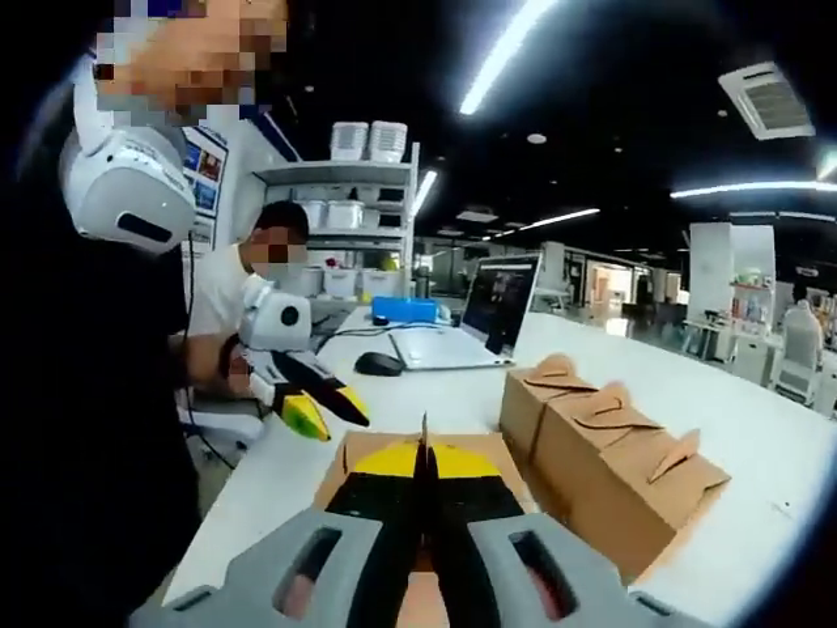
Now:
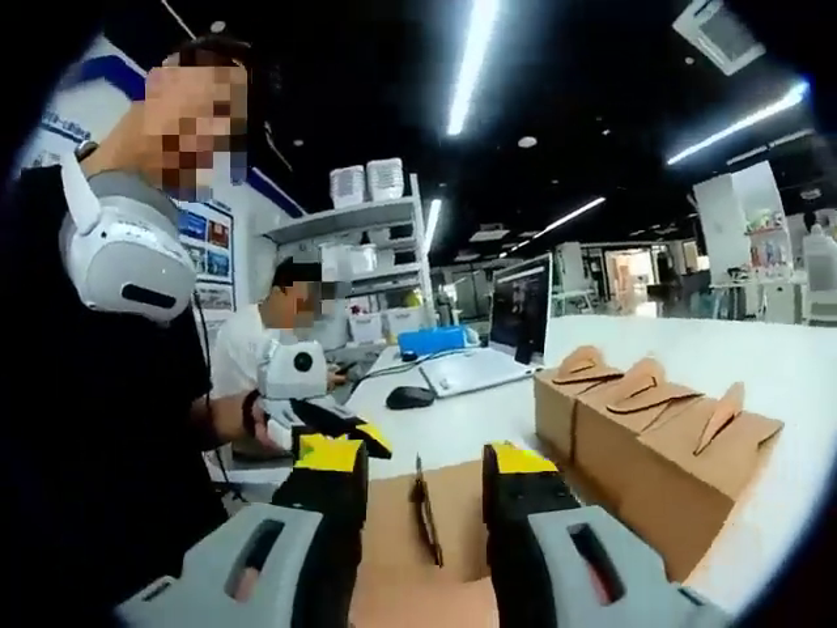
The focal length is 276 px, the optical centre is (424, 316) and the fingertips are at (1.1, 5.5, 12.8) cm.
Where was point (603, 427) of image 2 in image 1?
[567, 435]
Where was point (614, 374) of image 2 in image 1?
[583, 387]
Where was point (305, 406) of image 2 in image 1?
[286, 360]
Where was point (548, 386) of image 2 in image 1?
[520, 384]
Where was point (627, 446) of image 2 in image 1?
[587, 459]
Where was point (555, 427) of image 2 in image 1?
[519, 423]
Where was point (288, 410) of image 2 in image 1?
[270, 363]
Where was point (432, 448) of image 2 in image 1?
[398, 418]
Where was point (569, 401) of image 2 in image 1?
[538, 403]
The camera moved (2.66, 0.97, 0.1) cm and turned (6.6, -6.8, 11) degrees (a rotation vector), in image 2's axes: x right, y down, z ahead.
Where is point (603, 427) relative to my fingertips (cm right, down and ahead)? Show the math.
In image 1: (567, 435)
Lens distortion: too large to triangulate
Depth by eye ≈ 17.8 cm
Right of the camera ≈ 14.6 cm
Down from the camera ≈ 9.1 cm
From the fingertips = (right, down, depth) - fingertips = (14.6, 9.1, 17.8) - (1.1, 5.5, 12.8) = (13.5, 3.6, 5.0) cm
Is that point where the fingertips would close? no
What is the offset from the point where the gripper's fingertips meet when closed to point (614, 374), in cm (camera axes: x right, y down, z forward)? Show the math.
In image 1: (583, 387)
Lens distortion: too large to triangulate
Depth by eye ≈ 23.9 cm
Right of the camera ≈ 20.1 cm
Down from the camera ≈ 6.3 cm
From the fingertips = (right, down, depth) - fingertips = (20.1, 6.3, 23.9) - (1.1, 5.5, 12.8) = (19.0, 0.8, 11.1) cm
Is that point where the fingertips would close? no
